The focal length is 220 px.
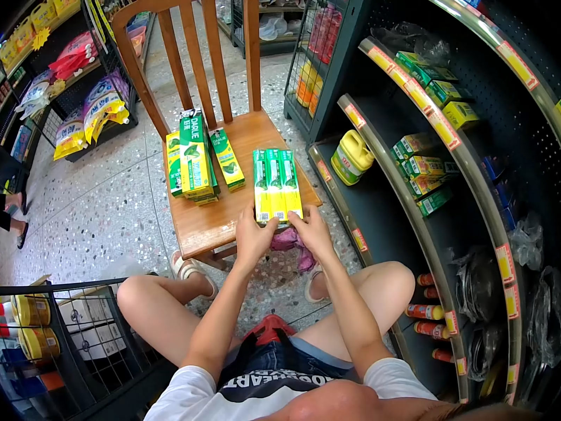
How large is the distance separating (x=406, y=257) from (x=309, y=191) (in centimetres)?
60.1

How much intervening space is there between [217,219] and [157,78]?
146.2cm

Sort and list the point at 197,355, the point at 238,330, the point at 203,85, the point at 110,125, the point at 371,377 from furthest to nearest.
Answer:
the point at 110,125, the point at 238,330, the point at 203,85, the point at 197,355, the point at 371,377

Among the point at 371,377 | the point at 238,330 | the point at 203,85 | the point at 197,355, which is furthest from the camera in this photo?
the point at 238,330

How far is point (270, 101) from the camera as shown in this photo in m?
1.204

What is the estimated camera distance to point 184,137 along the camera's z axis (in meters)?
0.430

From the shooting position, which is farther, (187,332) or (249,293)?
(249,293)

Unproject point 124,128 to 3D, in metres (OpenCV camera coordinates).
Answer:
(-0.978, -0.516, 1.019)

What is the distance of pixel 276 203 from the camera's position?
1.561ft

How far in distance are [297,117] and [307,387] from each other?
107.7 centimetres

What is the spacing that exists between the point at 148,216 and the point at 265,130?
2.309 feet

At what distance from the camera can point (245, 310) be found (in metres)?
0.814

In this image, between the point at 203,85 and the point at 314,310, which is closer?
the point at 203,85

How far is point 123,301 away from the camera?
0.354 m

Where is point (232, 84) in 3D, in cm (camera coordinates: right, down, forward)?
(-32.1, -85.1, 124.6)

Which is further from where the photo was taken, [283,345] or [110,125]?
[110,125]

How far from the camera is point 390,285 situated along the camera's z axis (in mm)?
420

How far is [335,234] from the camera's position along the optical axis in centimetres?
96.0

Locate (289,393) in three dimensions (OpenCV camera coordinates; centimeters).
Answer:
(1.3, 25.1, 21.7)

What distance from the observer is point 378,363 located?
0.259m

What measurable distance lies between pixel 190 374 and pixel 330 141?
0.973 m

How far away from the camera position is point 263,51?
1.354 metres

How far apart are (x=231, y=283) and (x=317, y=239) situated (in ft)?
0.602
